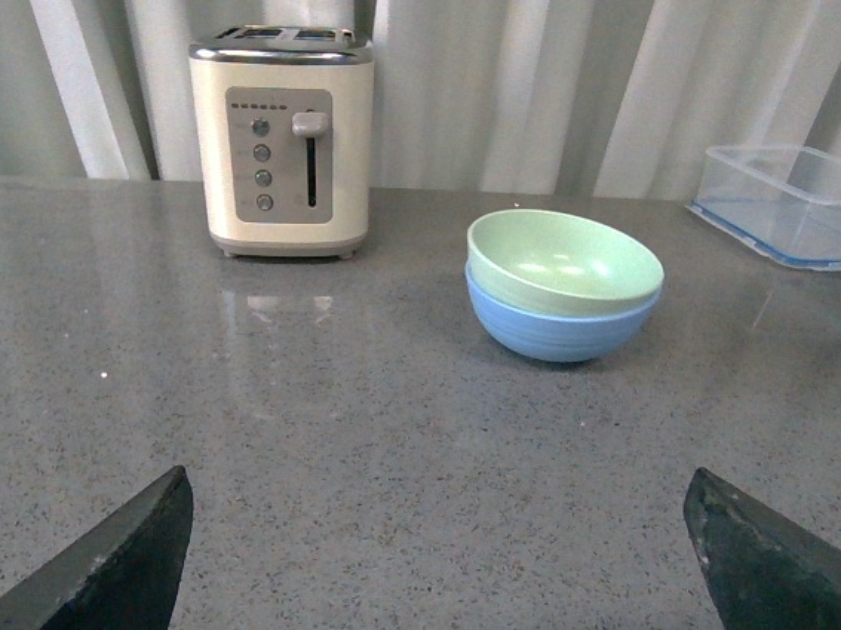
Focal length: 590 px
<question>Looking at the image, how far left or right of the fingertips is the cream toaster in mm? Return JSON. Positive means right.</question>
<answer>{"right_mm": -84}</answer>
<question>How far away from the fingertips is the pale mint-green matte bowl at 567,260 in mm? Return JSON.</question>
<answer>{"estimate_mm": 426}</answer>
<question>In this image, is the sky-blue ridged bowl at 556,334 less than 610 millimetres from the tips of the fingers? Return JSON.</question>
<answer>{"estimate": true}</answer>
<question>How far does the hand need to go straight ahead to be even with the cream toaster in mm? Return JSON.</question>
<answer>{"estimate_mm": 438}</answer>
